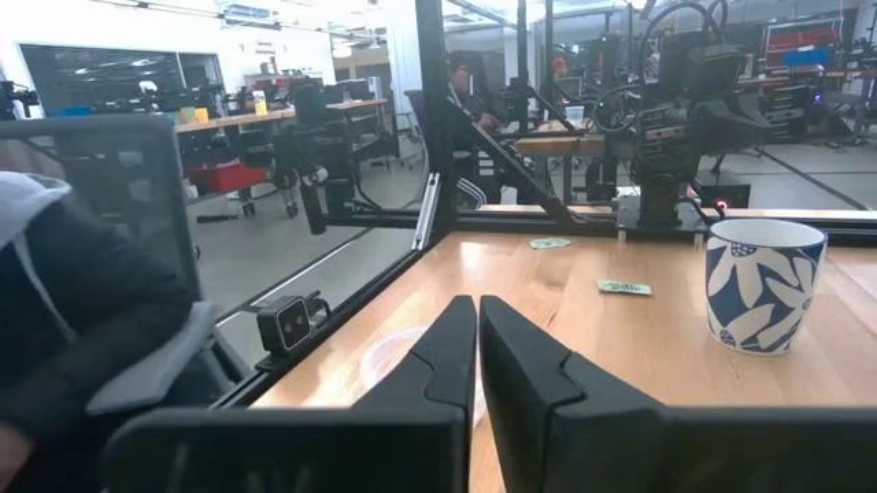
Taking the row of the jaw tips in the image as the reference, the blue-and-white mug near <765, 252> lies above it.
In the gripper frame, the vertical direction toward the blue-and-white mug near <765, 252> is down.
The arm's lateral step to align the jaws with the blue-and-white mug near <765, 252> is 26 centimetres right.
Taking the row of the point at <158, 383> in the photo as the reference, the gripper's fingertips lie above it.
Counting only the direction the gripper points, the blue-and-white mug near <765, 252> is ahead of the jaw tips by 24 centimetres.
